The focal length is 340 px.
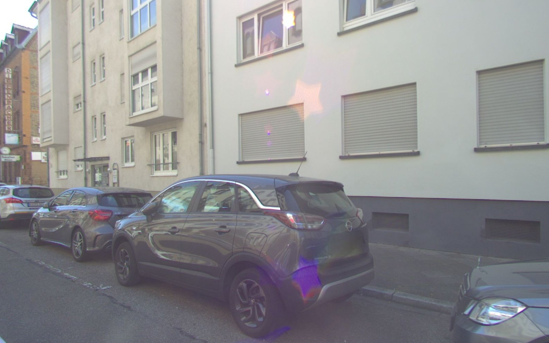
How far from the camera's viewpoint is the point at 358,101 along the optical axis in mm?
7795

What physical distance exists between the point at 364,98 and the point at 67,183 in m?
18.6

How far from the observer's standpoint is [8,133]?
26574 millimetres

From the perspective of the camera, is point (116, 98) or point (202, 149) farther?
point (116, 98)

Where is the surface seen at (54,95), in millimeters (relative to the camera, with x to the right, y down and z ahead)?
(-12432, -4211, 19151)

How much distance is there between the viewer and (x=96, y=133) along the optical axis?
1677 cm

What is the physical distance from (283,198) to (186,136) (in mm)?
8976

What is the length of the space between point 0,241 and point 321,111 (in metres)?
9.05

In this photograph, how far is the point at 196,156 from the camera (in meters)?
11.3

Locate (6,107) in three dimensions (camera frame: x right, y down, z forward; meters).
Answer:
(-24.72, -5.75, 31.10)

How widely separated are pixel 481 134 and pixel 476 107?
0.49 m

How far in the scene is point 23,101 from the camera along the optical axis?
88.3ft

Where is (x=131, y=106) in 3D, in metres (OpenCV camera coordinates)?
(-5.38, -2.38, 12.80)

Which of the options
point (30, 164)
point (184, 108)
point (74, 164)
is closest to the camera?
point (184, 108)

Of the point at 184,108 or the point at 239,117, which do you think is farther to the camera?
the point at 184,108

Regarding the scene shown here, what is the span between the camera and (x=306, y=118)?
8.51m

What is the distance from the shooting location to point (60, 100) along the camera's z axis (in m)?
19.3

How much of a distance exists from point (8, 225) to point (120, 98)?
21.5ft

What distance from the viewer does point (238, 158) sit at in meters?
10.00

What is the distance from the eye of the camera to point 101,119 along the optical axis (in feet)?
54.6

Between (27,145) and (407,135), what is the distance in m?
30.1

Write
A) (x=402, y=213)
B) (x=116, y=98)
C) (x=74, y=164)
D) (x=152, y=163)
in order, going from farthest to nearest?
(x=74, y=164)
(x=116, y=98)
(x=152, y=163)
(x=402, y=213)
